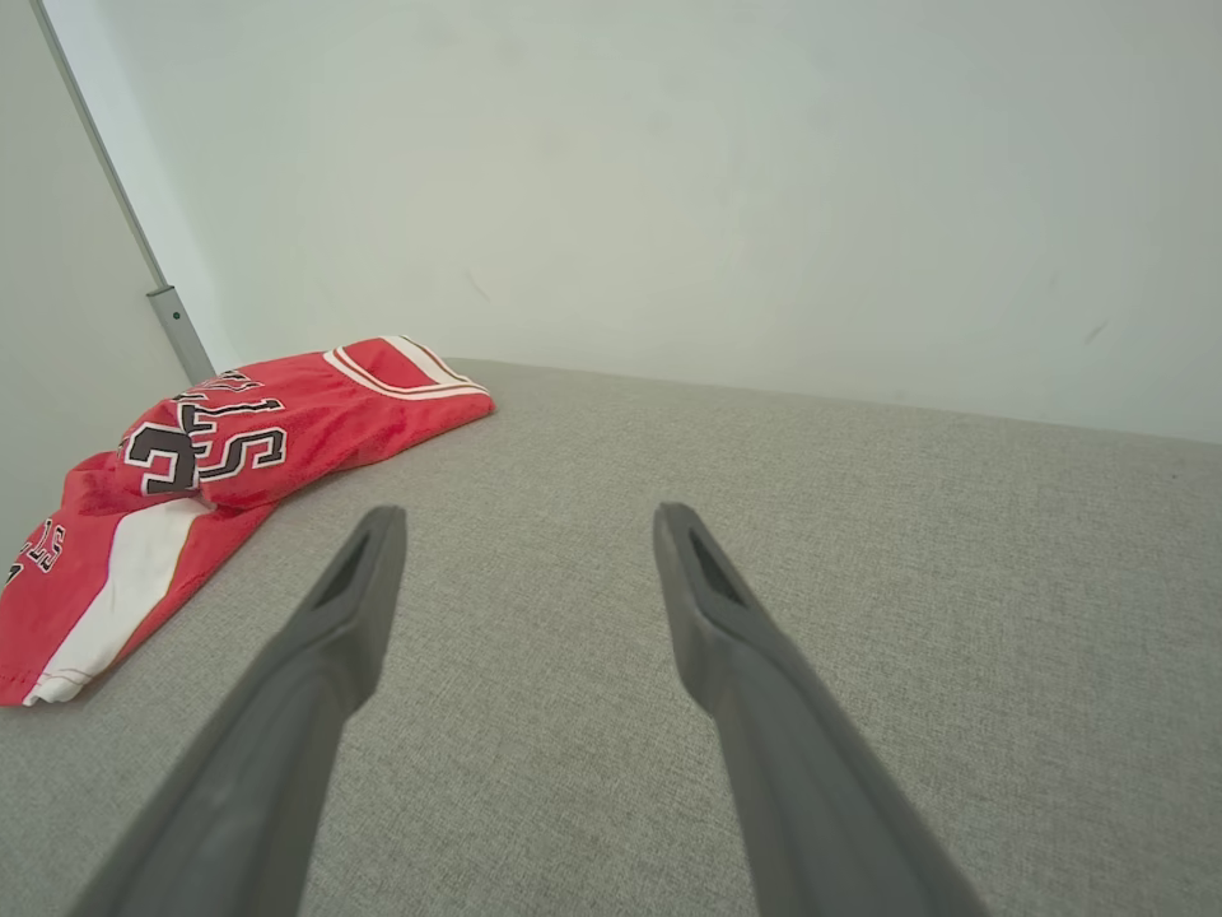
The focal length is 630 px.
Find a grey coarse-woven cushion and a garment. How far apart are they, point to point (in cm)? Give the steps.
Grey coarse-woven cushion: pixel (1063, 596), depth ≈ 22.1 cm
Garment: pixel (293, 418), depth ≈ 37.8 cm
Offset across the image ≈ 34.8 cm
Depth offset = 37.8 - 22.1 = 15.7 cm
Straight-line distance = √(offset across the image² + depth offset²) = √(34.8² + 15.7²) = 38.2 cm
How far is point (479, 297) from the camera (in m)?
0.718
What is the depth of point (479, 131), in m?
0.615
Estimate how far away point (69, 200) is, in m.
0.852
